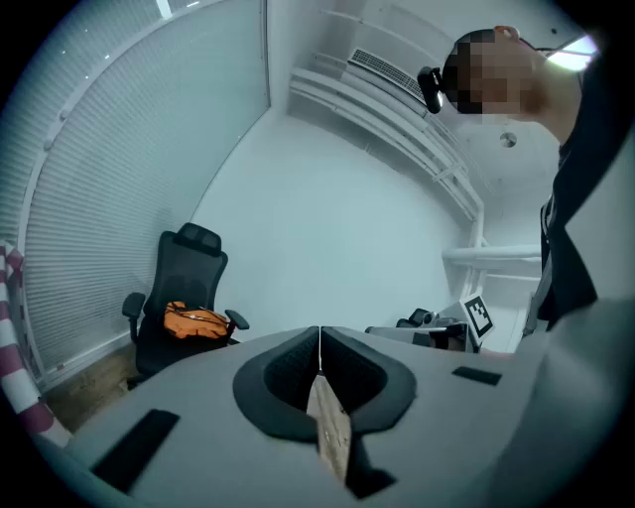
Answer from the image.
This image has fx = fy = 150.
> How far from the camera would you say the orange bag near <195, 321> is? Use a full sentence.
The orange bag near <195, 321> is at a depth of 2.2 ft.
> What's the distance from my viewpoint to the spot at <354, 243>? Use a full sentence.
Relative to the camera, the spot at <354, 243> sits at a depth of 5.0 ft.
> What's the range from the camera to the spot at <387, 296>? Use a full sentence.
The spot at <387, 296> lies at roughly 5.2 ft from the camera.
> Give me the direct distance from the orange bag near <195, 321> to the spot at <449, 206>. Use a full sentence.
A straight line from the orange bag near <195, 321> to the spot at <449, 206> would be 10.6 ft long.
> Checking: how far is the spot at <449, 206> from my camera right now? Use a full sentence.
The camera is separated from the spot at <449, 206> by 6.1 ft.
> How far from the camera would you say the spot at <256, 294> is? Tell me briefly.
The depth of the spot at <256, 294> is 4.4 ft.
